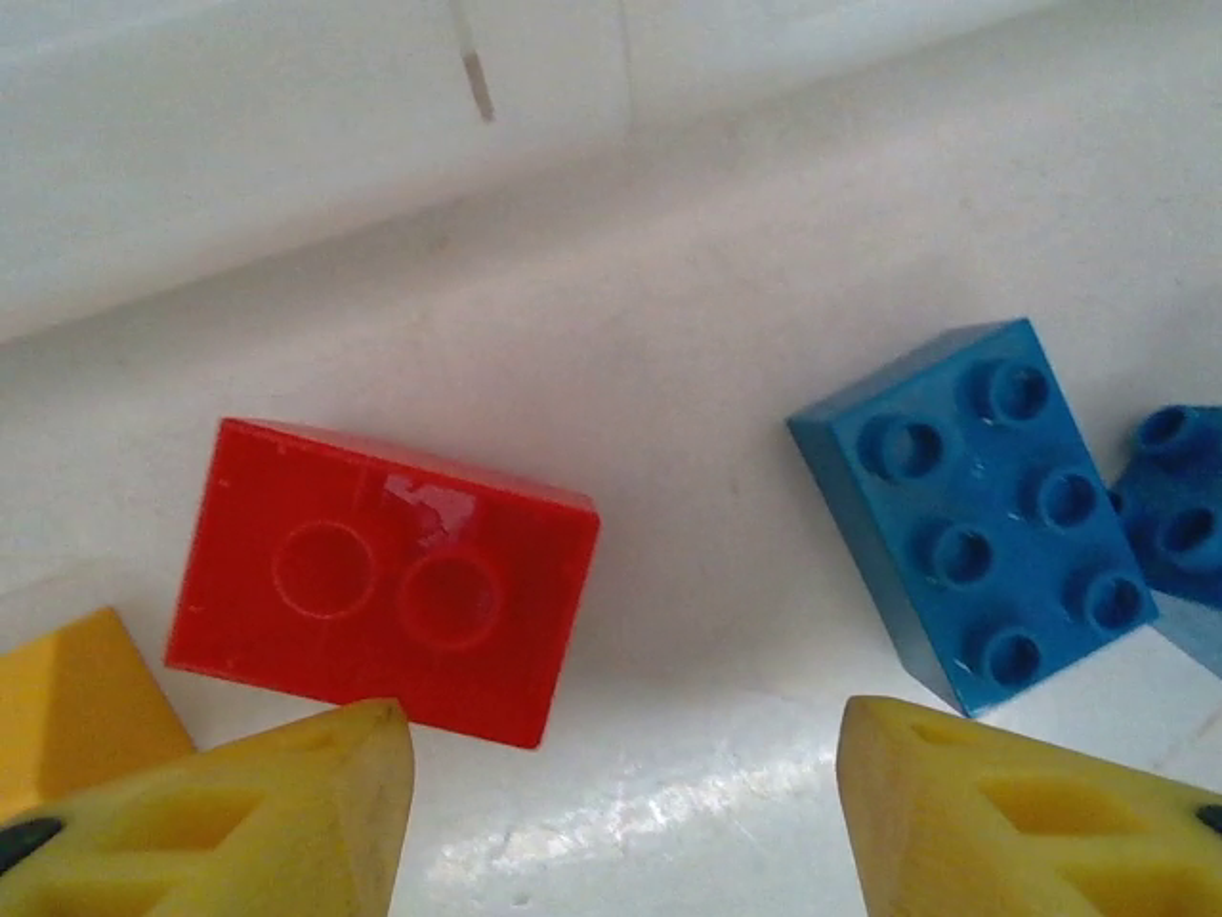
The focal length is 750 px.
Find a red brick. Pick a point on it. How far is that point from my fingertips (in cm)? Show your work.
Where the fingertips would meet: at (624, 736), depth ≈ 9.4 cm
Red brick: at (382, 574), depth ≈ 9.3 cm
Ahead = object depth - fingertip depth = 9.3 - 9.4 = -0.1 cm
Right of the fingertips ≈ -3.0 cm
Down from the fingertips ≈ -2.0 cm
Straight-line distance = √(ahead² + right² + down²) = √((-0.1)² + (-3.0)² + (-2.0)²) = 3.6 cm
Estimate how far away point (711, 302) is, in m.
0.12
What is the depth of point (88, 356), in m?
0.11
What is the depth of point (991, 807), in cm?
6.4
